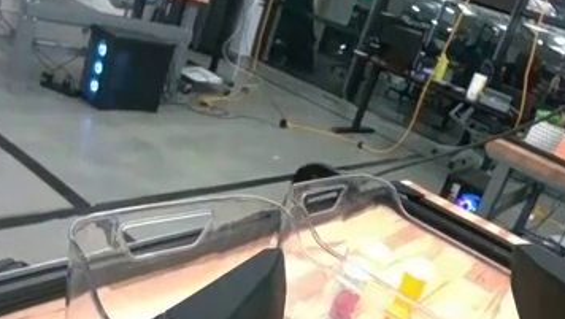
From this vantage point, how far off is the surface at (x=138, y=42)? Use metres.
~3.13 m
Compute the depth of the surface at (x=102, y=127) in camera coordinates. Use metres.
~2.89 m
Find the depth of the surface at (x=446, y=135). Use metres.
~4.31 m
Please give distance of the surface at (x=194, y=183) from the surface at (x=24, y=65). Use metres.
~1.26 m
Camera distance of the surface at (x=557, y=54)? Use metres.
~3.90 m
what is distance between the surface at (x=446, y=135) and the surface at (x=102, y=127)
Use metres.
~2.76 m
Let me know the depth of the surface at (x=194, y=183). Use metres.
~2.55 m
